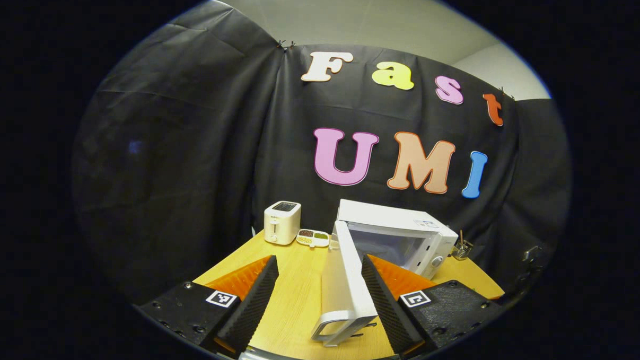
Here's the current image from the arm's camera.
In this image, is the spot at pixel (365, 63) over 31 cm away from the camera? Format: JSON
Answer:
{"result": true}
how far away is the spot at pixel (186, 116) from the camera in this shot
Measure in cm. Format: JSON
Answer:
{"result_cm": 42.9}
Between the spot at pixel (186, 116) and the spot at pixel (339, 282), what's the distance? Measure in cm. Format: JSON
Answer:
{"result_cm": 71.3}
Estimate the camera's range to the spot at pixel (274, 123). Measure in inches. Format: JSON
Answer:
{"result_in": 32.1}
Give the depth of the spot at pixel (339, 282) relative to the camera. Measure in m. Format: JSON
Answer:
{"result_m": 0.240}
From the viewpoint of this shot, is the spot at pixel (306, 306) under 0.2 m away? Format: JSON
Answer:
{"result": false}
